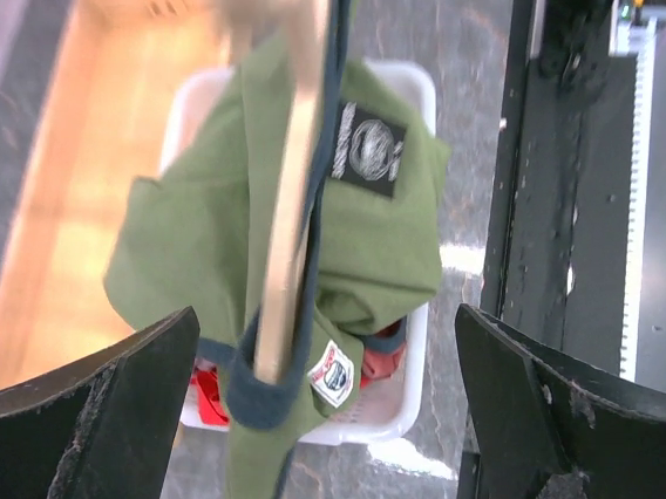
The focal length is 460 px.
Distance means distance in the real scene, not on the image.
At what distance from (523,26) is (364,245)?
1.291ft

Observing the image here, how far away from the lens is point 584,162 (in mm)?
491

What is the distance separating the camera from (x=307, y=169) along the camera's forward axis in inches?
5.95

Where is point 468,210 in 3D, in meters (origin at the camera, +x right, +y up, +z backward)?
(0.148, 0.043, -0.504)

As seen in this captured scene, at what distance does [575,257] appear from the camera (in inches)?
18.50

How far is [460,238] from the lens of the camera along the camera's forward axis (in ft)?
1.634

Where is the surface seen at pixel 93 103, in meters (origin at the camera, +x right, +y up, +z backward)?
(-0.323, 0.197, -0.618)

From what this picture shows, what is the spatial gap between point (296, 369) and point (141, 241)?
23.9 cm

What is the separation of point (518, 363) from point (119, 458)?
0.086 metres

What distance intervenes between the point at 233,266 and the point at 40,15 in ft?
2.068

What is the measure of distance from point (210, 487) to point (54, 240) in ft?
1.184

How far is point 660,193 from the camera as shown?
0.471m

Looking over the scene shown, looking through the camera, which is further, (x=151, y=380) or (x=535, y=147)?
(x=535, y=147)

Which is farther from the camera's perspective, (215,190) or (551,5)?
(551,5)

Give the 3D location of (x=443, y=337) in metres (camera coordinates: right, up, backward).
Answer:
(0.115, -0.092, -0.476)

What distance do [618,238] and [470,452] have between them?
26.5cm

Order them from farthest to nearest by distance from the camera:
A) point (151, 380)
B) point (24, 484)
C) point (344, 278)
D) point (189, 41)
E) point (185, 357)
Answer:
point (189, 41) → point (344, 278) → point (185, 357) → point (151, 380) → point (24, 484)

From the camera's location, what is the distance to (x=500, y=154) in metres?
0.522

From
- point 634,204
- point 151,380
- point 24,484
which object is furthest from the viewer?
point 634,204

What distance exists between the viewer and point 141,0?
1.996ft

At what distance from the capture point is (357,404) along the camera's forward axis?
40.5cm

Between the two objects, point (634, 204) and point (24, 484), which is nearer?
point (24, 484)

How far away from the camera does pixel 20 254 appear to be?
1.762ft
